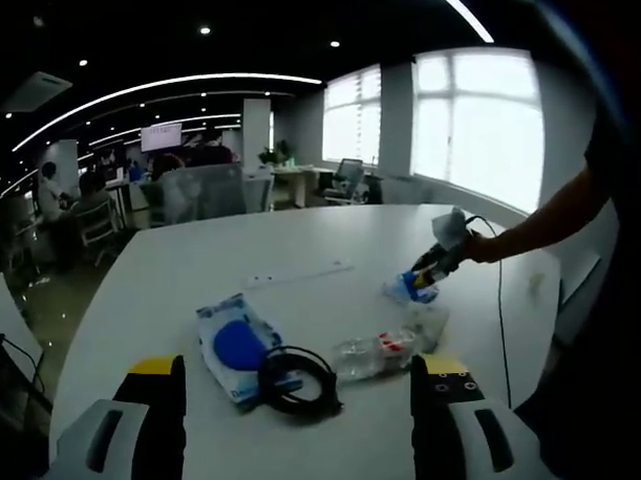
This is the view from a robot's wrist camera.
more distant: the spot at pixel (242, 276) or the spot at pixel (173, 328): the spot at pixel (242, 276)
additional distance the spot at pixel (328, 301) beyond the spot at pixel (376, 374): 16 centimeters
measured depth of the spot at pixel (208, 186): 104 centimeters
